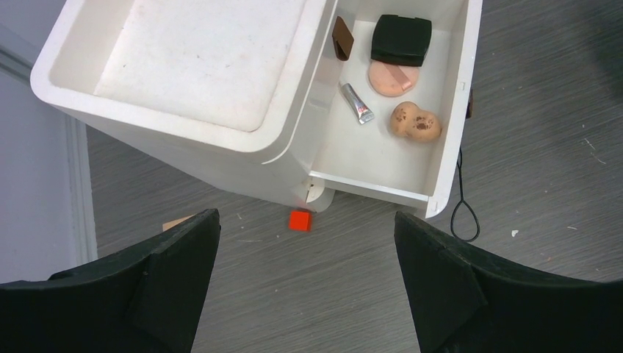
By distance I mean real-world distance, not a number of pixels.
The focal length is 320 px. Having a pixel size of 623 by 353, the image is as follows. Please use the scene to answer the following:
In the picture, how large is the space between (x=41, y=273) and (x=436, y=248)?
0.611 meters

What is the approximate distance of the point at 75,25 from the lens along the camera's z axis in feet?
0.815

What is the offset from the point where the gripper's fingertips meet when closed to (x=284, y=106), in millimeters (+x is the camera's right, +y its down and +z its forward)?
(-16, -69, 74)

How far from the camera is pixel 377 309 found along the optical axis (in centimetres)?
40.2

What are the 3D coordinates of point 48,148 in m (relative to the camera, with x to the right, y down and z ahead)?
(-0.479, -0.056, 0.572)

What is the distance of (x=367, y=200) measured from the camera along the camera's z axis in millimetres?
440

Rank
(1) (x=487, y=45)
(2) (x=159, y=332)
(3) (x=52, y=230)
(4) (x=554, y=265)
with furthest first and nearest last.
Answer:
1. (3) (x=52, y=230)
2. (1) (x=487, y=45)
3. (4) (x=554, y=265)
4. (2) (x=159, y=332)

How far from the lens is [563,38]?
17.52 inches

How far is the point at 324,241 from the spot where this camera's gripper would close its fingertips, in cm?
29.7

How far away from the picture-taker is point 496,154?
42.3 centimetres

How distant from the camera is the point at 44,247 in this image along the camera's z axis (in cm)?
50.3

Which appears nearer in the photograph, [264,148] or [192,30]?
[264,148]

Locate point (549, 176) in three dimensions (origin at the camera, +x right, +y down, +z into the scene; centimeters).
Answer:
(30.6, -0.2, 40.3)

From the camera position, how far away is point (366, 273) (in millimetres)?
416

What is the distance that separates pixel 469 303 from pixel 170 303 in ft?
0.281

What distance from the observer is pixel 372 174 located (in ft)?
1.197

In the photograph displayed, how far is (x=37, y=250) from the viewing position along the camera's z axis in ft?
1.611

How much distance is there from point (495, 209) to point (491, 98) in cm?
15.8

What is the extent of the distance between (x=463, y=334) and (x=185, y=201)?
0.473 m

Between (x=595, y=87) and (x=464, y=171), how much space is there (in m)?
0.208

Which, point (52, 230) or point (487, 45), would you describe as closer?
point (487, 45)

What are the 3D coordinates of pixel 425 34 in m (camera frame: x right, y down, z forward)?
(0.133, -0.168, 0.369)

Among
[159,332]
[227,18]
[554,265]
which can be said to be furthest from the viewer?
[554,265]

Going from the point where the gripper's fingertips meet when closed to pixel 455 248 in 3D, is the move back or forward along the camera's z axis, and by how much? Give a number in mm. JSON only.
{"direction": "back", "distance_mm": 55}

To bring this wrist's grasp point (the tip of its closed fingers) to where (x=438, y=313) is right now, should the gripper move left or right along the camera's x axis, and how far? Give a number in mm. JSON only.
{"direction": "right", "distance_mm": 42}

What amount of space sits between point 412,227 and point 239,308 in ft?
1.237

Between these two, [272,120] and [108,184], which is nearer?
[272,120]
